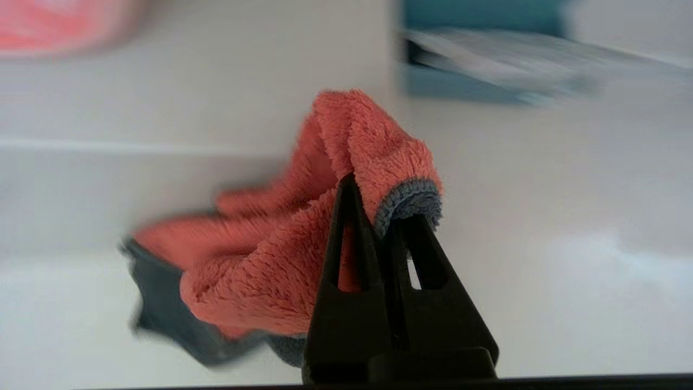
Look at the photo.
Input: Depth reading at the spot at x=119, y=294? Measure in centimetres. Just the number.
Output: 23.9
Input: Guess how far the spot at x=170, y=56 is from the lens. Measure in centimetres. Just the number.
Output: 15.7
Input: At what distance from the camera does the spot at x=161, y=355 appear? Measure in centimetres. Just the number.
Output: 23.5
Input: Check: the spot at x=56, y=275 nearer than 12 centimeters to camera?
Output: no
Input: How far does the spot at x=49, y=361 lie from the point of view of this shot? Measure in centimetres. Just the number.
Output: 22.7
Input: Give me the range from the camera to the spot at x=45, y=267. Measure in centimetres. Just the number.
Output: 23.7
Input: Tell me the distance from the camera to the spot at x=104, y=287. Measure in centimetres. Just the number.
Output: 23.9
